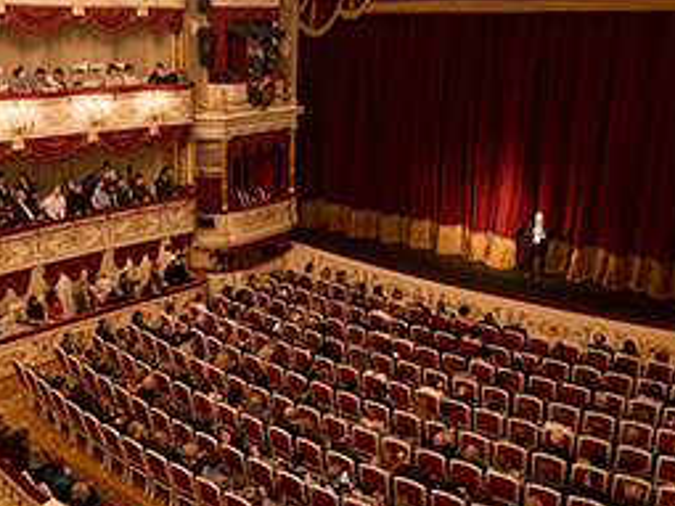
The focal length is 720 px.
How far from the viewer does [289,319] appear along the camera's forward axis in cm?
1243

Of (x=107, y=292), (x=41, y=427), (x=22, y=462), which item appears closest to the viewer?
(x=22, y=462)

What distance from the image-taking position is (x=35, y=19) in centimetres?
1197

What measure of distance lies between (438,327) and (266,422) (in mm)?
4272

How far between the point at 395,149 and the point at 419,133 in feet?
2.18

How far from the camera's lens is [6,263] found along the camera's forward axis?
39.3ft

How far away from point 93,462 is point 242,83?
854 cm

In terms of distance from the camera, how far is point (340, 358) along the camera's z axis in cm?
1102

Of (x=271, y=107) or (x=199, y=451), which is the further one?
(x=271, y=107)

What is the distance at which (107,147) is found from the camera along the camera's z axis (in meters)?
13.4

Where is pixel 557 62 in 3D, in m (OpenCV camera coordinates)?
(4.13, -3.73, 14.67)

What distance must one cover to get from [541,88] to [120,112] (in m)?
8.31

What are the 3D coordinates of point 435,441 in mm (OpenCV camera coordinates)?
(994, 2023, 8298)

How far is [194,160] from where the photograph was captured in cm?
1496

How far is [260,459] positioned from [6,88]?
869cm

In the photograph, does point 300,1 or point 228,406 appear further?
point 300,1

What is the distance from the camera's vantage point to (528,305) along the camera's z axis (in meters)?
13.7

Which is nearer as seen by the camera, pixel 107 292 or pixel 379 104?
pixel 107 292

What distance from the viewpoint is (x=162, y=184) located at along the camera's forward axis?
14.7 m

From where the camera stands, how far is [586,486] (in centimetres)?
805

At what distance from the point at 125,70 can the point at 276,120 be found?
3525 millimetres

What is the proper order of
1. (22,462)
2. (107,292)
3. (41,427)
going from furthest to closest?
(107,292), (41,427), (22,462)

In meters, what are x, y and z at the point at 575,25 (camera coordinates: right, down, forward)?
(4.39, -4.35, 14.35)
